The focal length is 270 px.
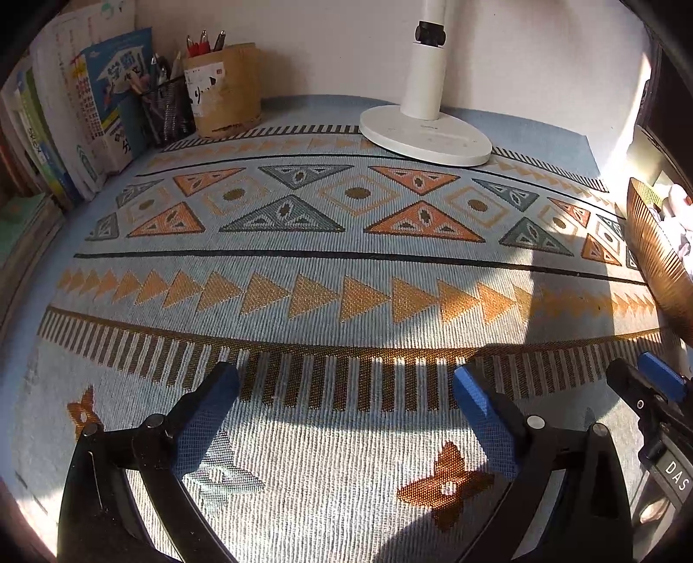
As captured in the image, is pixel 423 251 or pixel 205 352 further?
pixel 423 251

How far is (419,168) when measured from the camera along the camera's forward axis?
219 millimetres

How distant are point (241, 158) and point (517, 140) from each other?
377mm

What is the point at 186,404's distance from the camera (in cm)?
7.3

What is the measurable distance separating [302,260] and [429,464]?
126mm

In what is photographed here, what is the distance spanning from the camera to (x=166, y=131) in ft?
0.88

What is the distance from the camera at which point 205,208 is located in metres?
0.18

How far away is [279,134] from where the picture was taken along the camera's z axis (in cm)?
26.4

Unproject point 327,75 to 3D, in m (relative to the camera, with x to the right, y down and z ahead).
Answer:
(-0.022, -0.302, 0.286)

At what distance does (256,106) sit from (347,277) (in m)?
0.28

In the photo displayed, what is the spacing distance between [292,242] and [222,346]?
76 mm

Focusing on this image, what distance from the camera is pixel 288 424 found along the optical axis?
0.10 metres

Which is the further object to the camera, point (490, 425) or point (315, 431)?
point (315, 431)

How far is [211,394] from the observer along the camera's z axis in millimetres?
83

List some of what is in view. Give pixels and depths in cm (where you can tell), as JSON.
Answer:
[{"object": "patterned cloth", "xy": [346, 269], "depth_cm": 15.0}, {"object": "black mesh pen holder", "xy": [166, 108]}, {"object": "wooden pen cup", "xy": [223, 90], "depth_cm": 21.9}]

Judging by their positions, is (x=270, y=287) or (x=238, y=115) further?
(x=238, y=115)

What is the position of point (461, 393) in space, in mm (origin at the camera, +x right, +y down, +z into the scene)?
(50, 44, 99)

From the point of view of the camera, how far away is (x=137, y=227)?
176 millimetres
